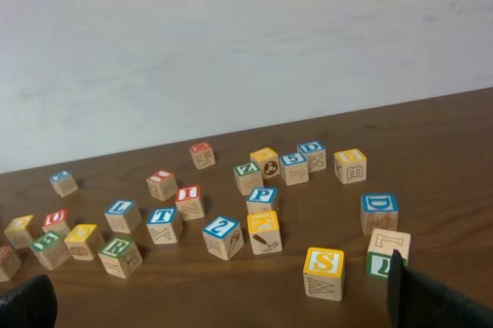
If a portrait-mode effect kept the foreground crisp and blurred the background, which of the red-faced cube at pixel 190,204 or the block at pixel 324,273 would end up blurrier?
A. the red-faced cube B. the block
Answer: A.
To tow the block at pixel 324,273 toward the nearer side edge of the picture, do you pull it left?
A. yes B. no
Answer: B.
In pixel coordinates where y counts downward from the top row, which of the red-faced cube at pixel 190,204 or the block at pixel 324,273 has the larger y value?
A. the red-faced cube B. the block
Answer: B.
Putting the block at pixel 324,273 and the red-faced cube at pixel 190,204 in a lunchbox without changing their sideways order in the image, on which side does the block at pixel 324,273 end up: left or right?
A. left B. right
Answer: B.
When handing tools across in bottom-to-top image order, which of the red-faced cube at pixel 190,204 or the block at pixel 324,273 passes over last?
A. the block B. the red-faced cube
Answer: B.
